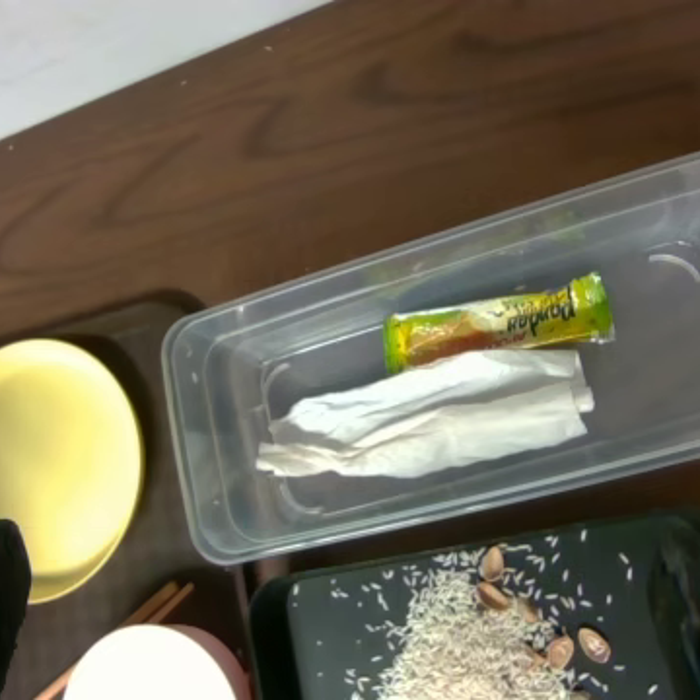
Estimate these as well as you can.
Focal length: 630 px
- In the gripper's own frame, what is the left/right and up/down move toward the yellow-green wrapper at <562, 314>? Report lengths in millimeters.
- right: 132mm / down: 62mm
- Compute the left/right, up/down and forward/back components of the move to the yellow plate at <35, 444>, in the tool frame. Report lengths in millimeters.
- left: 224mm / down: 191mm / forward: 326mm
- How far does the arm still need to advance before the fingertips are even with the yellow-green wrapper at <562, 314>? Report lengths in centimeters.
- about 26.8cm
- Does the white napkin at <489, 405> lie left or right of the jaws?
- right
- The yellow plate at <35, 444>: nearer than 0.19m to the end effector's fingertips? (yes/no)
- no
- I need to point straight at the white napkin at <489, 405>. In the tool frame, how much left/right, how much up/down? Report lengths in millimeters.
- right: 88mm / down: 107mm
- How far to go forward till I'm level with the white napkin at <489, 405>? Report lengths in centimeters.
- about 24.1cm
